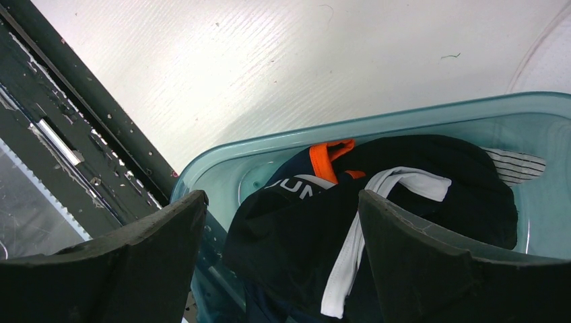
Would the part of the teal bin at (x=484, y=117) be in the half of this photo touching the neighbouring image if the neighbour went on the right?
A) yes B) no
A
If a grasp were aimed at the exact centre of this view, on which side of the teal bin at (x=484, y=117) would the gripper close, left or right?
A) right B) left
B
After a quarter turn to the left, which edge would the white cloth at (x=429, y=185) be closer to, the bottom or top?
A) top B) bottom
A
